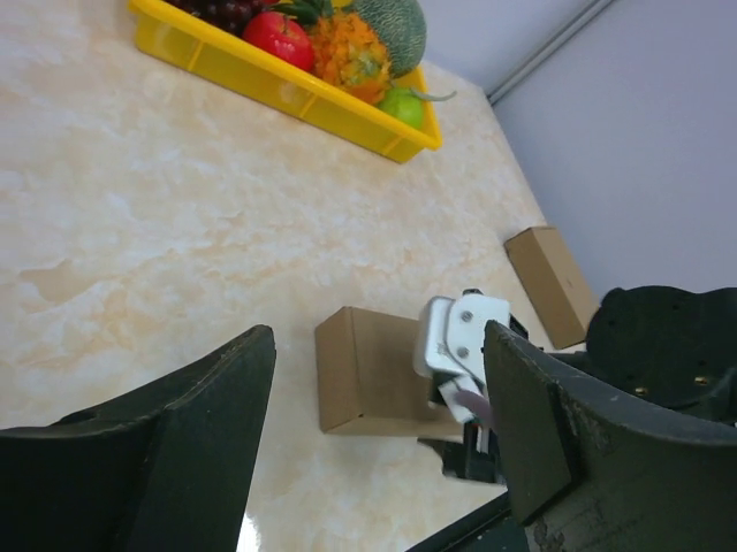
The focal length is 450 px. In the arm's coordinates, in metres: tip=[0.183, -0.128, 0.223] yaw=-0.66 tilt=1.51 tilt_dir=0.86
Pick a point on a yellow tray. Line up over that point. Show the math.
Yellow tray: pixel (175, 37)
Going straight down, the gripper lands at: (178, 458)
Offset right in the picture ≈ -0.105 m
Offset up in the picture ≈ 0.341 m
Picture right, in the arm's axes = (cos(yaw), sin(yaw)) = (cos(-0.66), sin(-0.66)) = (0.790, -0.613)
Picture up, in the arm's axes = (-sin(yaw), cos(yaw)) = (0.613, 0.790)
Move = offset right · picture right + offset up · picture up = -0.105 · (0.790, -0.613) + 0.341 · (0.613, 0.790) = (0.126, 0.334) m
Goal = tip + move = (0.183, -0.128) + (0.126, 0.334) = (0.309, 0.206) m
Distance to move = √(0.126² + 0.334²) = 0.357 m
Lined up to begin with (within 0.02 m)? 0.357 ≥ 0.02, so no
